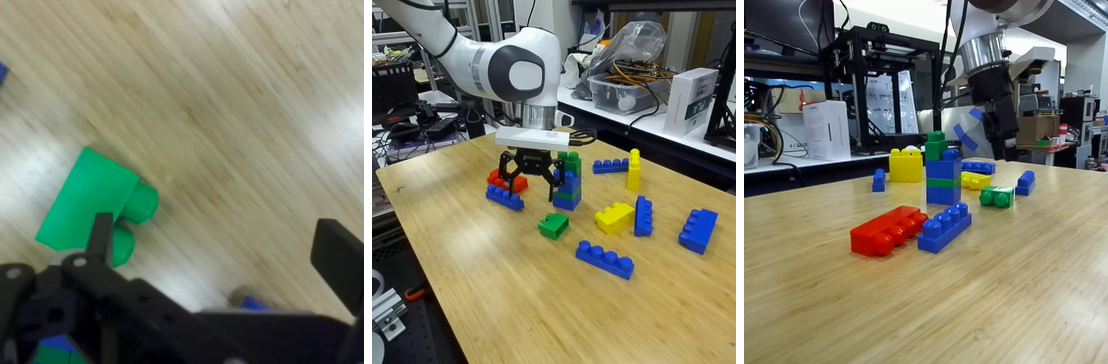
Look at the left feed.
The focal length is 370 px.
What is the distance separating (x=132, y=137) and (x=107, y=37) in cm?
6.7

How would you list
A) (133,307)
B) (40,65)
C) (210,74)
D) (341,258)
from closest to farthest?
(133,307) < (341,258) < (40,65) < (210,74)

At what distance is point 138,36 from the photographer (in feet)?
0.80

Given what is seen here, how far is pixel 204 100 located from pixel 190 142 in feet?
0.10

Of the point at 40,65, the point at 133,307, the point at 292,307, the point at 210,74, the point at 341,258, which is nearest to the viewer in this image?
the point at 133,307

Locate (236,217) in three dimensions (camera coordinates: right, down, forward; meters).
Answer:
(0.039, 0.026, 0.275)

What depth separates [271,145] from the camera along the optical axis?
27.3cm

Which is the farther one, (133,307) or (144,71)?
(144,71)

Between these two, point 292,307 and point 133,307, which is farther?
point 292,307

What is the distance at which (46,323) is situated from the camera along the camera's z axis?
109mm

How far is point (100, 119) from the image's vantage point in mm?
245

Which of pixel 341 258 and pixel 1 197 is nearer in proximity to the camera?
pixel 341 258

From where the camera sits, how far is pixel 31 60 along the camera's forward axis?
0.758ft

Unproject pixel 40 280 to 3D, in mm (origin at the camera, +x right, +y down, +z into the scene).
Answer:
(-43, 30, 109)

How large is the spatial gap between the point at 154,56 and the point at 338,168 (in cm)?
15.7

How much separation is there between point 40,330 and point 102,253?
0.098ft

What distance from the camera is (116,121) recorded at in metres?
0.25

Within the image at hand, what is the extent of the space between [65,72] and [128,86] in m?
0.04

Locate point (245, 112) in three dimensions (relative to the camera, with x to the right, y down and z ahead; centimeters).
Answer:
(4.4, -4.9, 26.6)

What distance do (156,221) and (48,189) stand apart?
3.03 inches

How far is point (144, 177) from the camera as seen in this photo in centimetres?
25.6

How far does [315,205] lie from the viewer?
11.29 inches

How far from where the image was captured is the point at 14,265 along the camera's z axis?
4.10 inches
